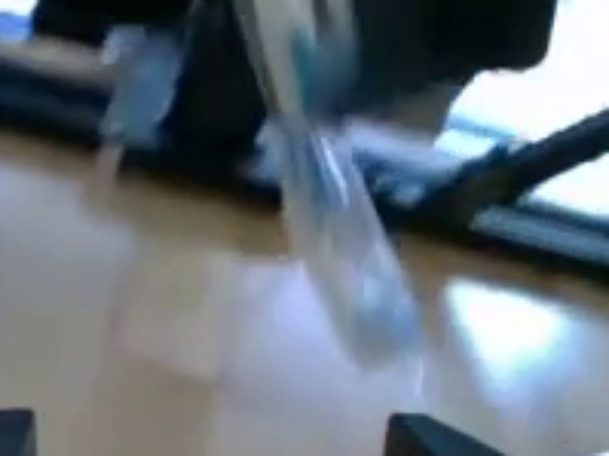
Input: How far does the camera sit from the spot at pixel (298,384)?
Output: 0.428 m
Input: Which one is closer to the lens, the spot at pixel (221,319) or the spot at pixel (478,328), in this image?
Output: the spot at pixel (221,319)
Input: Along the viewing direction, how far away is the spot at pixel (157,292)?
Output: 0.459 m
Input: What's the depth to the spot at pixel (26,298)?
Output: 0.419 m
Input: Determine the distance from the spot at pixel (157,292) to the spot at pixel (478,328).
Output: 0.169 m
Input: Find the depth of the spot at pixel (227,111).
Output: 0.564 m
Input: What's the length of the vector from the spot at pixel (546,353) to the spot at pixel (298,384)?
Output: 0.154 m
